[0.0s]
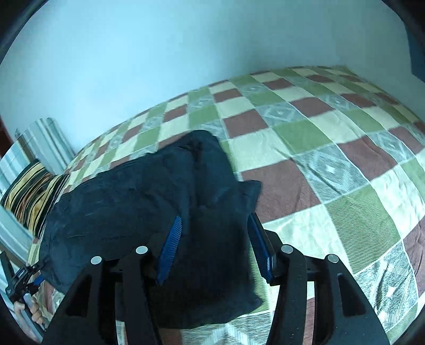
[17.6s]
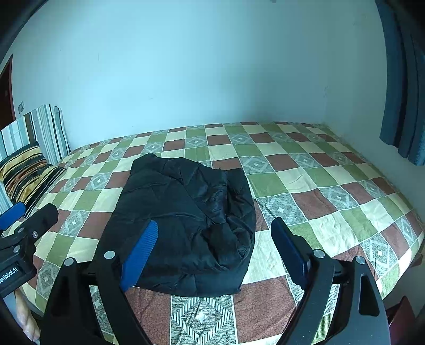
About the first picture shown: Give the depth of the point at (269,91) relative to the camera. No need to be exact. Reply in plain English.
I'd estimate 18 in.
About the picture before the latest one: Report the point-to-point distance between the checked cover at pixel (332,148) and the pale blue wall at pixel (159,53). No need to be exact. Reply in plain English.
They're about 30 in apart.
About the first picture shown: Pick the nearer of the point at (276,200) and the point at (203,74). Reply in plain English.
The point at (276,200) is the nearer one.
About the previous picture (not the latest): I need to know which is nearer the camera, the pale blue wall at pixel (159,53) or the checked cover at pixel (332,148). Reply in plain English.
The checked cover, by the look of it.
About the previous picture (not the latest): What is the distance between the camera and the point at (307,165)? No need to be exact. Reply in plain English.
Roughly 9 in from the viewpoint.
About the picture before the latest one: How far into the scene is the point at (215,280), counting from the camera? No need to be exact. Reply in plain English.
5 in from the camera.
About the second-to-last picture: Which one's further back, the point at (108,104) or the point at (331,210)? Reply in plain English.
The point at (108,104) sits farther back.
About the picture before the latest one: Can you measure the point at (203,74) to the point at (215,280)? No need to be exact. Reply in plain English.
I'd say 30 in.
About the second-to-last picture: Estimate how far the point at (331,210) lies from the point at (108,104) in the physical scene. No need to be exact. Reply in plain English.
That's roughly 39 in.
